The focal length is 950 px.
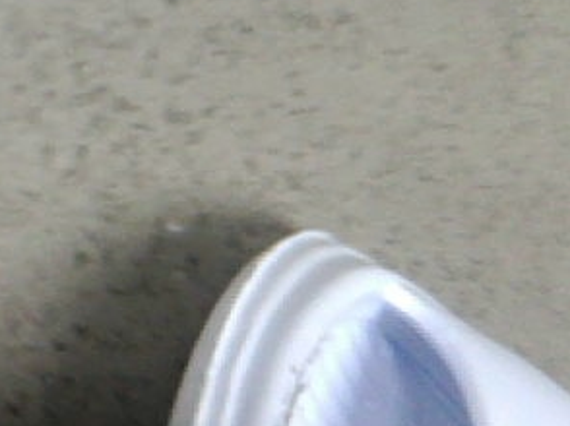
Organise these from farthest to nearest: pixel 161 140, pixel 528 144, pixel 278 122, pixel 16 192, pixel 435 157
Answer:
1. pixel 528 144
2. pixel 435 157
3. pixel 278 122
4. pixel 161 140
5. pixel 16 192

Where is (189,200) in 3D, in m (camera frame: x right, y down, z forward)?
(-0.016, -0.002, 0.154)

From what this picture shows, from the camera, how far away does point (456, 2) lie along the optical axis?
8.55 inches

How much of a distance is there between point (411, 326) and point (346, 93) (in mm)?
63

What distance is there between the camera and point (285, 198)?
173mm

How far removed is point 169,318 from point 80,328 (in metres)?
0.018

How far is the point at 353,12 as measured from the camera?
0.188 metres

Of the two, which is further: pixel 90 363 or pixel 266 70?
pixel 266 70

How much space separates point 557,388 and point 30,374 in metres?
0.083

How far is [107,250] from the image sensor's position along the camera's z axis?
14.1cm

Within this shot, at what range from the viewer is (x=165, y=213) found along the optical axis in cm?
15.0

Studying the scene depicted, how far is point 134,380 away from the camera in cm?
14.5

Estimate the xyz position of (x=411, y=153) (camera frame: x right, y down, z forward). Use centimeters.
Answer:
(2.6, -1.2, 20.5)

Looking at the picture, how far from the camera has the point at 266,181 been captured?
0.169 meters

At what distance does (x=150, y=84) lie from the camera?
14.8 centimetres

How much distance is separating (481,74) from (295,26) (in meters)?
0.067

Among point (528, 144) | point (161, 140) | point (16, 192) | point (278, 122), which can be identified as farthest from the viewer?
point (528, 144)

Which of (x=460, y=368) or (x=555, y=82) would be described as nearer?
(x=460, y=368)

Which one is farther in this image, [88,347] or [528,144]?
[528,144]

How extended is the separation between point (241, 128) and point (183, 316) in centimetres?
3.4

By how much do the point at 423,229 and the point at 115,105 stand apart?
0.088 m

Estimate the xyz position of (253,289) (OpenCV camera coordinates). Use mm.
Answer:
(-4, 9, 112)

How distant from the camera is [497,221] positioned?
9.19 inches
